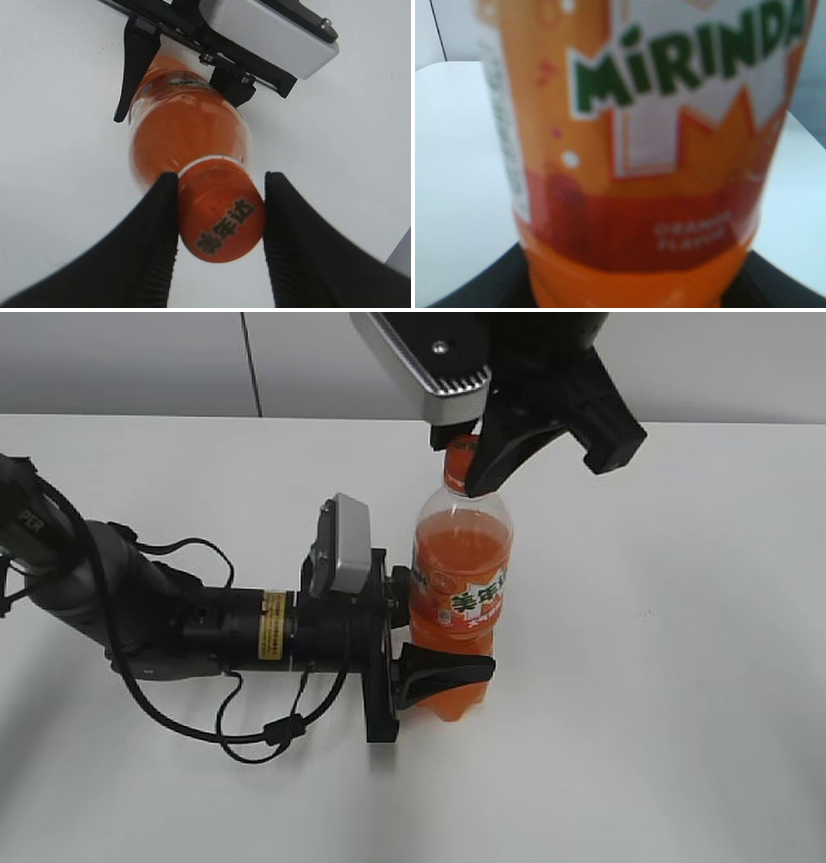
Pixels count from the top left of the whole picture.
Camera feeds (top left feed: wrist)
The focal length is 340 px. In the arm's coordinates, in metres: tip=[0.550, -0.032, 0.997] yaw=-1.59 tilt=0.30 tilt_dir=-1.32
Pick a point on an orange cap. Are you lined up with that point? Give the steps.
Orange cap: at (221, 219)
Spot straight below the gripper: (222, 200)
Gap right in the image ≈ -0.004 m
Gap up in the image ≈ 0.001 m
Image right, in the arm's axes = (cos(yaw), sin(yaw)) = (cos(-1.59), sin(-1.59)) = (-0.019, -1.000)
Image up, in the arm's axes = (-sin(yaw), cos(yaw)) = (1.000, -0.019)
Move = gap right · image right + gap up · image up = -0.004 · (-0.019, -1.000) + 0.001 · (1.000, -0.019) = (0.001, 0.004) m
New position = tip + move = (0.550, -0.032) + (0.001, 0.004) = (0.551, -0.028) m
Distance to move = √(0.001² + 0.004²) = 0.004 m
Lined up (within 0.02 m)? 0.004 < 0.02, so yes
